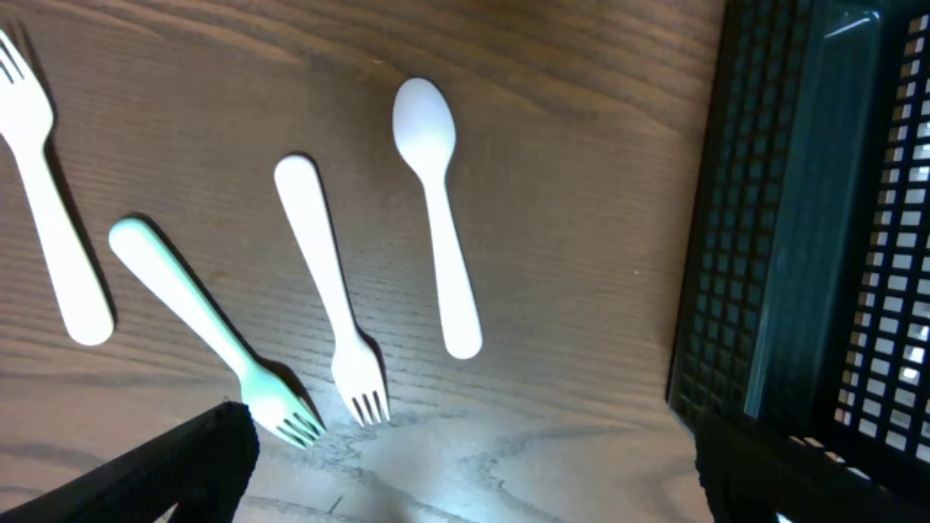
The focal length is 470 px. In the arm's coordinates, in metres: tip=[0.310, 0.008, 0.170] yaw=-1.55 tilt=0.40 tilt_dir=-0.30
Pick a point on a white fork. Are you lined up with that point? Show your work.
White fork: pixel (356, 369)
Going straight down, the gripper lands at: (426, 295)
Offset right in the picture ≈ -0.040 m
Offset up in the picture ≈ -0.042 m
Picture right, in the arm's axes = (cos(yaw), sin(yaw)) = (cos(-1.55), sin(-1.55)) = (0.021, -1.000)
Picture up, in the arm's axes = (-sin(yaw), cos(yaw)) = (1.000, 0.021)
Move = offset right × picture right + offset up × picture up = -0.040 × (0.021, -1.000) + (-0.042) × (1.000, 0.021) = (-0.043, 0.039) m
Goal = tip + move = (0.310, 0.008) + (-0.043, 0.039) = (0.267, 0.047) m
Distance to move = √((-0.043)² + 0.039²) = 0.058 m
Lined up (within 0.02 m)? 0.058 ≥ 0.02, so no
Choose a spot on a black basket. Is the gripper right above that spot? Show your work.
Black basket: pixel (802, 346)
Going straight down, the gripper lands at: (426, 295)
Offset right in the picture ≈ 0.241 m
Offset up in the picture ≈ -0.034 m
Picture right, in the arm's axes = (cos(yaw), sin(yaw)) = (cos(-1.55), sin(-1.55)) = (0.021, -1.000)
Picture up, in the arm's axes = (-sin(yaw), cos(yaw)) = (1.000, 0.021)
Move = offset right × picture right + offset up × picture up = 0.241 × (0.021, -1.000) + (-0.034) × (1.000, 0.021) = (-0.029, -0.242) m
Goal = tip + move = (0.310, 0.008) + (-0.029, -0.242) = (0.281, -0.234) m
Distance to move = √((-0.029)² + (-0.242)²) = 0.244 m
Lined up (within 0.02 m)? 0.244 ≥ 0.02, so no
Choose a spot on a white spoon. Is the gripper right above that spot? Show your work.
White spoon: pixel (425, 128)
Going straight down, the gripper lands at: (426, 295)
Offset right in the picture ≈ -0.001 m
Offset up in the picture ≈ 0.095 m
Picture right, in the arm's axes = (cos(yaw), sin(yaw)) = (cos(-1.55), sin(-1.55)) = (0.021, -1.000)
Picture up, in the arm's axes = (-sin(yaw), cos(yaw)) = (1.000, 0.021)
Move = offset right × picture right + offset up × picture up = -0.001 × (0.021, -1.000) + 0.095 × (1.000, 0.021) = (0.095, 0.003) m
Goal = tip + move = (0.310, 0.008) + (0.095, 0.003) = (0.405, 0.011) m
Distance to move = √(0.095² + 0.003²) = 0.095 m
Lined up (within 0.02 m)? 0.095 ≥ 0.02, so no
